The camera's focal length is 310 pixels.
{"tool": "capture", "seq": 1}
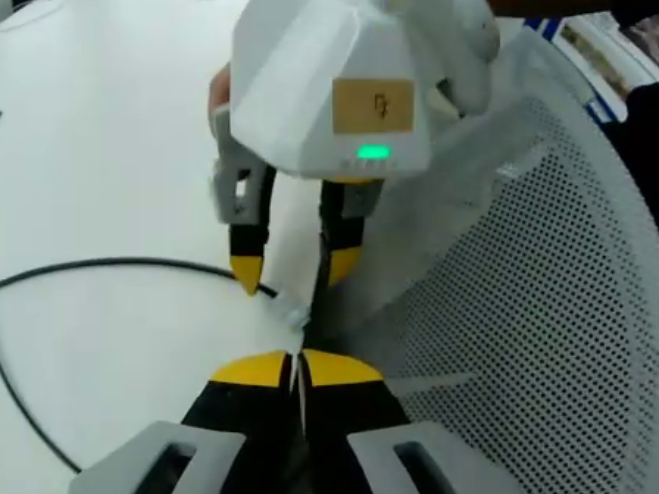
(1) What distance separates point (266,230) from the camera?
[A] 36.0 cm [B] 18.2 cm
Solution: B
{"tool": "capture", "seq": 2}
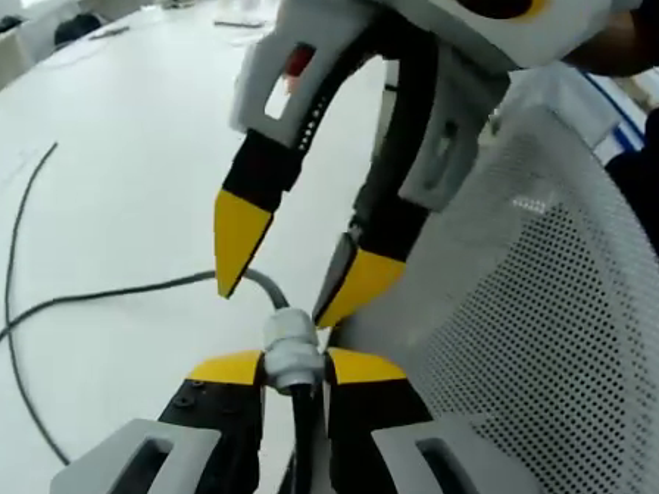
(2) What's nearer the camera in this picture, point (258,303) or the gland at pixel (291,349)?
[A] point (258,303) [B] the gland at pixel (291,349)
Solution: B
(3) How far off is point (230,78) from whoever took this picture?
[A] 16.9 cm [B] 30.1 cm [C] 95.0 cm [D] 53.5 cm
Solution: D
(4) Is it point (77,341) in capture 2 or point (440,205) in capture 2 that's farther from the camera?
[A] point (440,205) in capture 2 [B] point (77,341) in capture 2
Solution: B
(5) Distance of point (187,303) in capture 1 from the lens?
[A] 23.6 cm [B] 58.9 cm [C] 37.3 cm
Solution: A
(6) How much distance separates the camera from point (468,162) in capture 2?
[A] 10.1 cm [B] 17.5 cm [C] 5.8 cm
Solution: A
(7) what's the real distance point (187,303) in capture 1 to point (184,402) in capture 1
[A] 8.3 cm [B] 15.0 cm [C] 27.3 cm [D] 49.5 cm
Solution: A
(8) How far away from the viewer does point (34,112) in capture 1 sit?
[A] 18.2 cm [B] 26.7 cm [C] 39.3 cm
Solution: B
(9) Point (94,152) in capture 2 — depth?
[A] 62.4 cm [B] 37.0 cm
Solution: B
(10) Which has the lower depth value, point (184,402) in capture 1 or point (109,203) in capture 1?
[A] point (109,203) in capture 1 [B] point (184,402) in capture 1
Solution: B
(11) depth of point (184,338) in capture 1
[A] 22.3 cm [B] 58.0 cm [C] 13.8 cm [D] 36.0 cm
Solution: A
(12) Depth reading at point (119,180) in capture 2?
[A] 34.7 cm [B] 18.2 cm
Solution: A
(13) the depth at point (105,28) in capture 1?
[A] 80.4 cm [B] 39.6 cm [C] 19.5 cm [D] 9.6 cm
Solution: B
